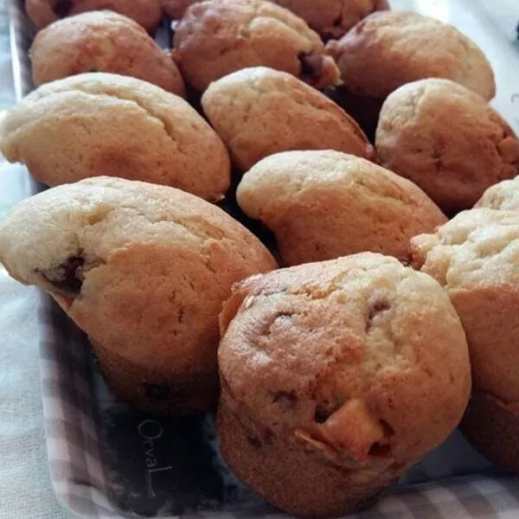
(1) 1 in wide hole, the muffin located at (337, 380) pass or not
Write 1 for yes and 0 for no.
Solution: 0
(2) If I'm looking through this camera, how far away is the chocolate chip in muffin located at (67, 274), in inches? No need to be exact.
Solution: 12 in
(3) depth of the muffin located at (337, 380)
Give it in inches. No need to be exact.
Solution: 11 in
